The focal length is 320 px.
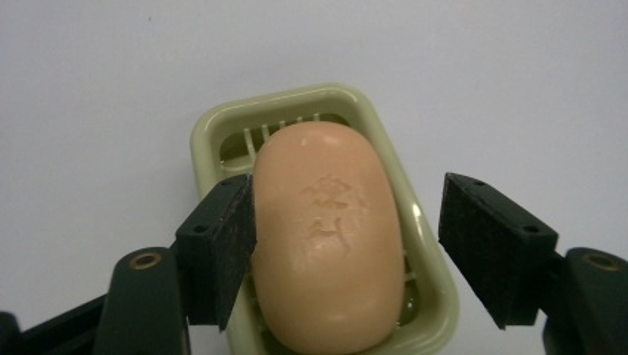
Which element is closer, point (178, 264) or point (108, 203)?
point (178, 264)

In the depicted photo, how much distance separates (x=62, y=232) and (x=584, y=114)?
11.83 inches

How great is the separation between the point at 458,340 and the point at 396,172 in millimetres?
81

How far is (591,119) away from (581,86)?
0.026 m

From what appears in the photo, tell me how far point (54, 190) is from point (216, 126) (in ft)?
0.293

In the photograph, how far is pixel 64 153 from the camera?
0.163m

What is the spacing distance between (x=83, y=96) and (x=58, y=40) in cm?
4.7

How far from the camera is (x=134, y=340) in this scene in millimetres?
48

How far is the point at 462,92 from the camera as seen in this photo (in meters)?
0.202

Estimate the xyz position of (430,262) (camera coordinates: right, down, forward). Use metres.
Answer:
(0.045, 0.033, 0.125)

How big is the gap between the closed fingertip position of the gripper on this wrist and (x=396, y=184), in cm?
3.6

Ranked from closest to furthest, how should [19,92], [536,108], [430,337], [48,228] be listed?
[430,337] → [48,228] → [19,92] → [536,108]

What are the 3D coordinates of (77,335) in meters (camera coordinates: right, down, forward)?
(-0.045, 0.030, 0.061)

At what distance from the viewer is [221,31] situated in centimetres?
20.5

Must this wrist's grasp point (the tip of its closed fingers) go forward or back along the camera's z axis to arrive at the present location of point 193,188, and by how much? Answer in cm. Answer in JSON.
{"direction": "forward", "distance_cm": 4.8}

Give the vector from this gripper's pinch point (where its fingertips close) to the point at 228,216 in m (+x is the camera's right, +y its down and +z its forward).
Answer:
(-0.029, 0.002, -0.039)

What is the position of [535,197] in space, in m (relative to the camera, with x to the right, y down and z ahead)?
(0.122, 0.011, 0.176)

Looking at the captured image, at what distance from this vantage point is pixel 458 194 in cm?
8.8

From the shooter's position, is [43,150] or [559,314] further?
[43,150]

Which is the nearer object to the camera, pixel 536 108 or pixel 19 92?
pixel 19 92

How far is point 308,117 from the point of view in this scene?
6.29 inches

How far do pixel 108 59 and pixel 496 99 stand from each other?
0.238m

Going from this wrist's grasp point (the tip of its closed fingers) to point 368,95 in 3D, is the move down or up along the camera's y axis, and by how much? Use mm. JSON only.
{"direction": "up", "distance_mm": 57}

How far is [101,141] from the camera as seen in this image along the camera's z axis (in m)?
0.168

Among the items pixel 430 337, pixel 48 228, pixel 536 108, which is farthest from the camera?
pixel 536 108

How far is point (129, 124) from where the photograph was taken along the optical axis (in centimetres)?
17.3

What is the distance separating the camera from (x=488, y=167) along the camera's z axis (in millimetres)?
181
